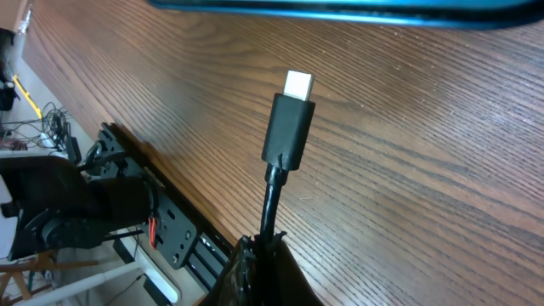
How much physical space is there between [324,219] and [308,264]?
0.05m

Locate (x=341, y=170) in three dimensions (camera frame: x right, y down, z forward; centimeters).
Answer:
(6.7, 1.7, 25.5)

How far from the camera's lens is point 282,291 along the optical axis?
6.0 centimetres

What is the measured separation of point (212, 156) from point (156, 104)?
12.6cm

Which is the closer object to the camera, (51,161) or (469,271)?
(469,271)

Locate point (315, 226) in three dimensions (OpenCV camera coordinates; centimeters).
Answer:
(4.5, 7.3, 26.8)

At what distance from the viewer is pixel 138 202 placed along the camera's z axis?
0.32 meters

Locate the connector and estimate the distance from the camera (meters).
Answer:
(289, 127), 0.082 meters

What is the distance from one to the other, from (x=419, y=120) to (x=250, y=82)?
0.569 feet

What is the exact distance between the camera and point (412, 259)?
0.740 feet

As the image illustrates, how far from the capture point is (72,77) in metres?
0.51

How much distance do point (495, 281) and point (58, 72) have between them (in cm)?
72.3

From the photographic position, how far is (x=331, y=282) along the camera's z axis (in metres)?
0.26

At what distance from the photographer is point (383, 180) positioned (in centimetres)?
23.6

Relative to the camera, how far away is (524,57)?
189mm

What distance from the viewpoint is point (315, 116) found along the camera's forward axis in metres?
0.27

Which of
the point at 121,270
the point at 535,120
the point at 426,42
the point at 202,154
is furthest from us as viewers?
the point at 121,270

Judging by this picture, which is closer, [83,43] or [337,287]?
[337,287]
